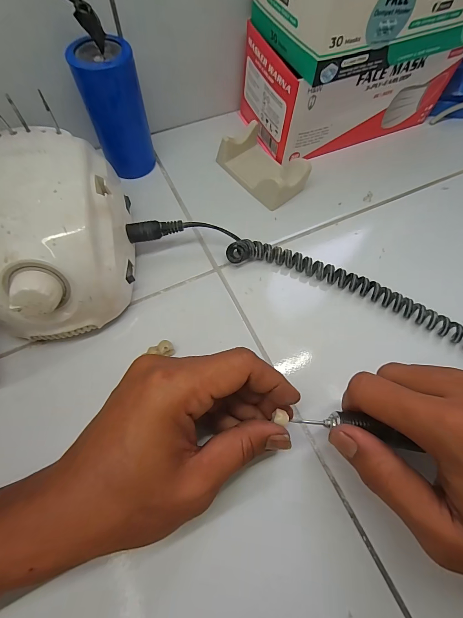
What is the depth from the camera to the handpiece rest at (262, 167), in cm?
30.5
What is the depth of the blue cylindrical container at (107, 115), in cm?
27.1
